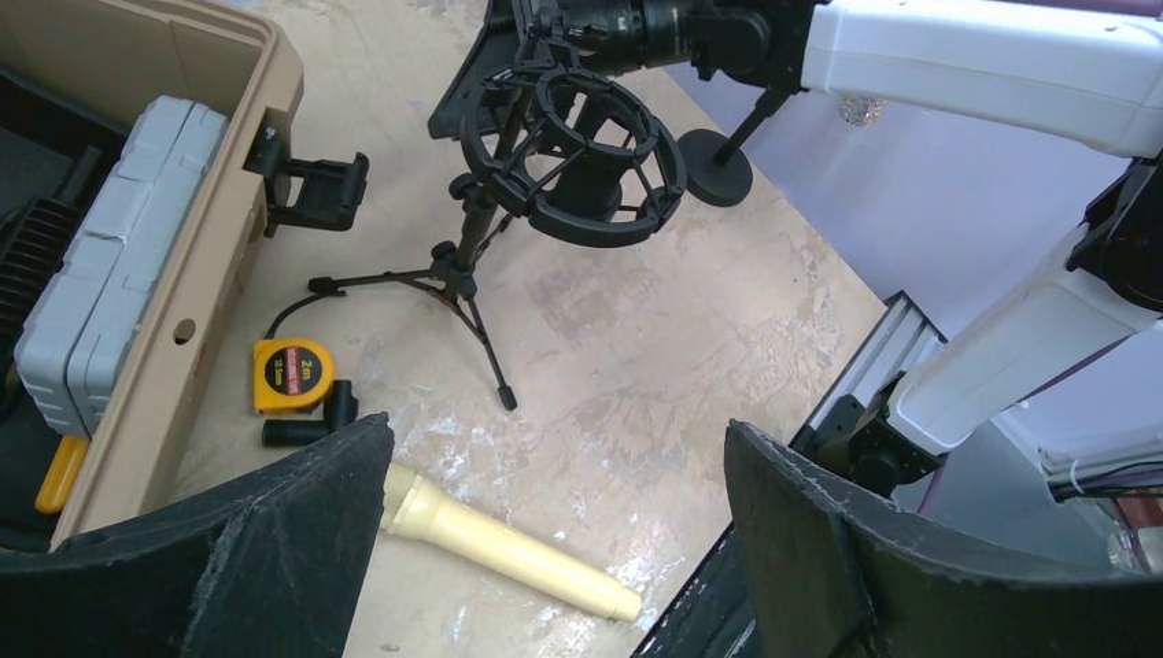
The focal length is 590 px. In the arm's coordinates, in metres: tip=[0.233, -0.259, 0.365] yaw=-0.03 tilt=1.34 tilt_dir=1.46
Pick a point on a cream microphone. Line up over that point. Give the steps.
Cream microphone: pixel (425, 517)
Going straight down, the gripper lands at: (421, 570)
Gap right in the image ≈ -0.005 m
Gap up in the image ≈ 0.031 m
Image right, in the arm's axes = (cos(yaw), sin(yaw)) = (cos(-0.03), sin(-0.03)) = (1.000, -0.030)
Image up, in the arm's axes = (-sin(yaw), cos(yaw)) = (0.030, 1.000)
Move = gap right × image right + gap up × image up = -0.005 × (1.000, -0.030) + 0.031 × (0.030, 1.000) = (-0.004, 0.031) m
Target = tip + move = (0.233, -0.259) + (-0.004, 0.031) = (0.229, -0.228) m
Distance to move = √((-0.004)² + 0.031²) = 0.031 m
Lined up before moving (within 0.02 m)? 0.031 ≥ 0.02, so no
